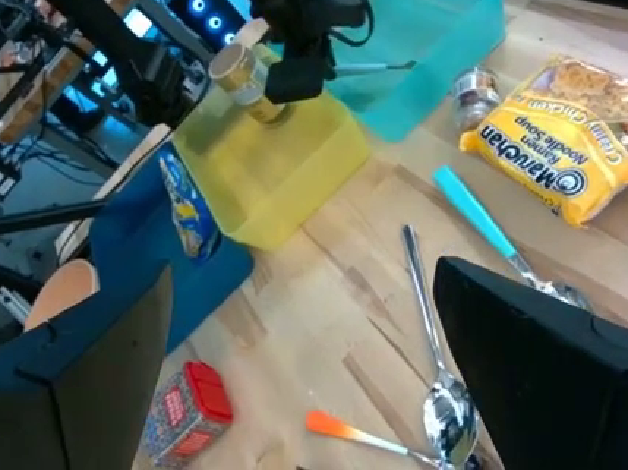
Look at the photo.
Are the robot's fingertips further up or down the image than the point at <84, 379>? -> up
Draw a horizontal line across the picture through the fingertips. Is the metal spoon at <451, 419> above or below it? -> below
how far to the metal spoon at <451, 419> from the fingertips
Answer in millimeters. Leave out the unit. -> 290
